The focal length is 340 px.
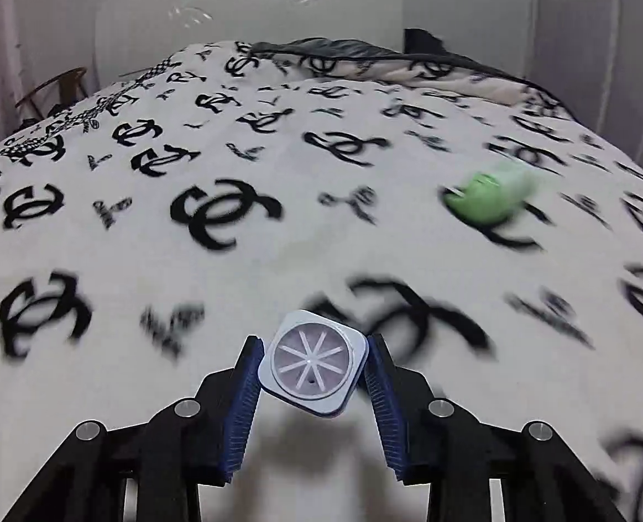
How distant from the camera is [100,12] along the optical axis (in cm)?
125.9

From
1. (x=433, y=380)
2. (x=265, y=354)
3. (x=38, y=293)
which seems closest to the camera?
(x=265, y=354)

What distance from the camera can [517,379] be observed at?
15.9 centimetres

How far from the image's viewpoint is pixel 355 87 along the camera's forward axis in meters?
0.642

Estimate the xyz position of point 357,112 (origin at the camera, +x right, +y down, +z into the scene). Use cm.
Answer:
(5.8, -23.9, 50.8)

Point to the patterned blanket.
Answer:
(259, 248)

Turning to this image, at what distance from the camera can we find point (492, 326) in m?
0.190

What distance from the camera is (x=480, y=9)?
1614 millimetres

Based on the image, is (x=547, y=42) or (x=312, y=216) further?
(x=547, y=42)

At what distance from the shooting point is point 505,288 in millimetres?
216

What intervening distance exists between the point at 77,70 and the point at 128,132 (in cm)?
178.4

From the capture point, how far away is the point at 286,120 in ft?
1.608

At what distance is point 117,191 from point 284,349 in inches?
13.49

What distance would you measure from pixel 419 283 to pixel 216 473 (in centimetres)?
18.7

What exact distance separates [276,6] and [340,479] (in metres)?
1.992

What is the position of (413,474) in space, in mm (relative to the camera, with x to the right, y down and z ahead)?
(20, 46, 61)

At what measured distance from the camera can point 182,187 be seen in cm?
33.5

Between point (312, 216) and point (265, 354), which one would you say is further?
point (312, 216)
